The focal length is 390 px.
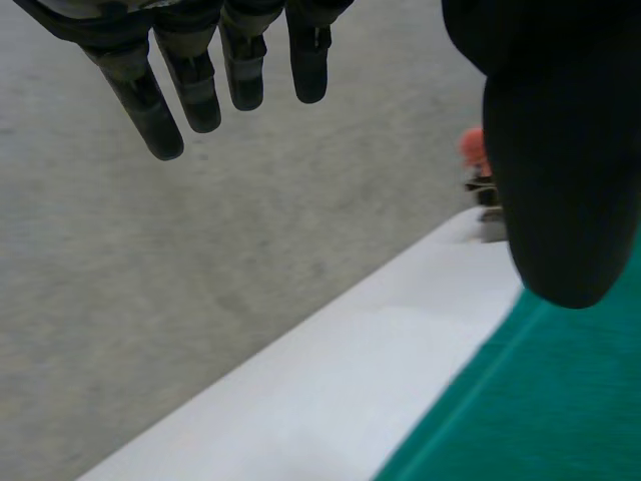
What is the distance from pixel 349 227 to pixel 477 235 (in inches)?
9.89

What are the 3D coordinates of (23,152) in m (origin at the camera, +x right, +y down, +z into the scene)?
(-0.429, -0.131, 0.561)

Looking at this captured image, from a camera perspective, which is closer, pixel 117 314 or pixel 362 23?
pixel 117 314

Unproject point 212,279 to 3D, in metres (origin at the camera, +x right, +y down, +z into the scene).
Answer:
(-0.188, 0.061, 0.681)

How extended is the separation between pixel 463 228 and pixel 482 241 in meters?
0.128

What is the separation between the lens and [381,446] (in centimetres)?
33.8

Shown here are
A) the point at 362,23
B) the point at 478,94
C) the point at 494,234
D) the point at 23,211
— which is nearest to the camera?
the point at 23,211

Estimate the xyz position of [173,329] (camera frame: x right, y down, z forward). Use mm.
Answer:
(-243, 140, 645)

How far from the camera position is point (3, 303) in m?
0.540

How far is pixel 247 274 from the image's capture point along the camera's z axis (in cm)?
71.2

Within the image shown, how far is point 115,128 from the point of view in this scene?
621mm

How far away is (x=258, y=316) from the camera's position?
0.716m

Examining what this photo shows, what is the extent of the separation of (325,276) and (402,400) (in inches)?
16.52

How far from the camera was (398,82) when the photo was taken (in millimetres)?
915

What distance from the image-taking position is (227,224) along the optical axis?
700mm

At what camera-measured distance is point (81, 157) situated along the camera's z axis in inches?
23.47

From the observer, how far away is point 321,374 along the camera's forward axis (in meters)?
0.514

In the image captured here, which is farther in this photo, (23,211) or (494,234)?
(494,234)

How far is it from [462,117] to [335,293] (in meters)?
0.585

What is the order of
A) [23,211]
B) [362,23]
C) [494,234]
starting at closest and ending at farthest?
[23,211]
[494,234]
[362,23]

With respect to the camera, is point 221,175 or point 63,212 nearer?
point 63,212

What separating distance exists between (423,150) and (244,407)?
696 mm

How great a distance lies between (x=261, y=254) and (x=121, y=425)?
351mm
